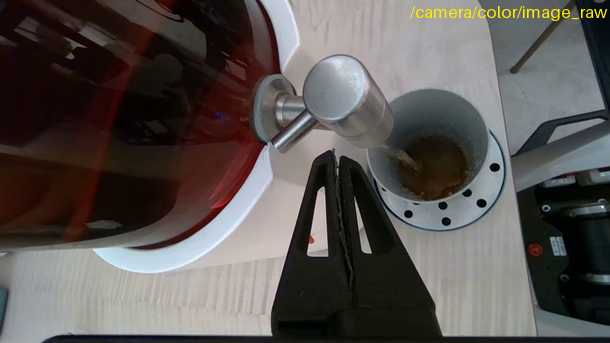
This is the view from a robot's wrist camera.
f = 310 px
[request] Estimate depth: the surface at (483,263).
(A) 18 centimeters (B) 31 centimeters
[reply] B
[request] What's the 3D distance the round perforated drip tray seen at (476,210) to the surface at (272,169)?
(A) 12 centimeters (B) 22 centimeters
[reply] B
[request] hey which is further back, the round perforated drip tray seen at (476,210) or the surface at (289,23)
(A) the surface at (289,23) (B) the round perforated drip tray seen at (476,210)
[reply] B
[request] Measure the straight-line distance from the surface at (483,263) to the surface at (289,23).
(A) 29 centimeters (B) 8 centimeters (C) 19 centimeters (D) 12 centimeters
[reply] A
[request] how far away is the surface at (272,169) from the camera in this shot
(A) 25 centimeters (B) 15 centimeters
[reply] B
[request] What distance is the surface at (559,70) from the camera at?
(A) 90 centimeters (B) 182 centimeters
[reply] A
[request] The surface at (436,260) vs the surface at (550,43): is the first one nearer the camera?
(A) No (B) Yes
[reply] B
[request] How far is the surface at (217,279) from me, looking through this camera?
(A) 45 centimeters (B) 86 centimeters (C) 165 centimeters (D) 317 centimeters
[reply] A
